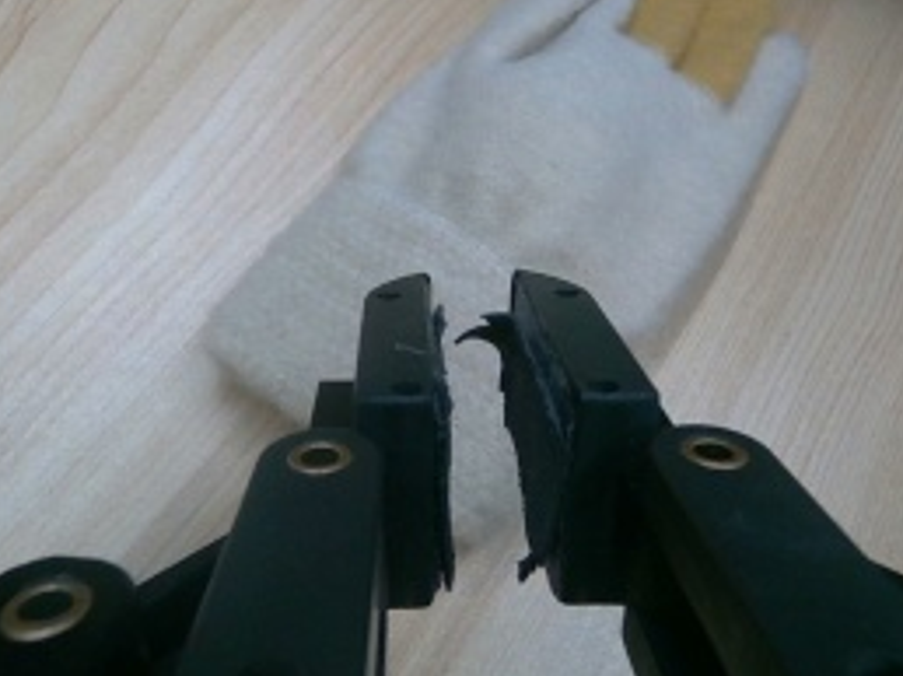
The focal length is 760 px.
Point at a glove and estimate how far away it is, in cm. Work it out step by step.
Pixel: (561, 162)
Endpoints: (397, 98), (652, 337)
Span in pixels = sqrt((652 - 397)**2 + (337 - 98)**2) = 349 px
Actual span ~ 8.5 cm
Depth = focal length * actual span / span in pixels = 760 * 8.5 / 349 = 18.5 cm
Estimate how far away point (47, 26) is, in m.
0.198
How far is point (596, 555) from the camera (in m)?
0.084
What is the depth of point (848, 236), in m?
0.207
